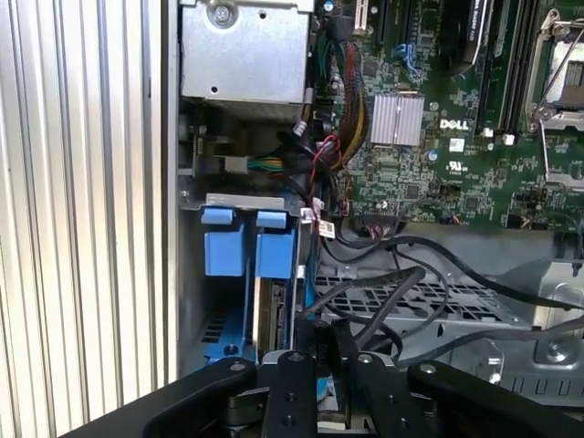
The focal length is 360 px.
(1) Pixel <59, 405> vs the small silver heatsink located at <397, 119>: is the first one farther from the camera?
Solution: yep
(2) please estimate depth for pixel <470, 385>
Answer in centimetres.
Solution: Looks like 8.6 cm.
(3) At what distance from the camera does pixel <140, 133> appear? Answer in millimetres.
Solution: Around 336 mm.
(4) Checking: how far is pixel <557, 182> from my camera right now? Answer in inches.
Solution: 13.4 in from the camera.
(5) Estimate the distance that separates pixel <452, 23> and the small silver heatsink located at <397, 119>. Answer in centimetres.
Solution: 8.3 cm or so.
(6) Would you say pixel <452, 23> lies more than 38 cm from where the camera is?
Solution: nope
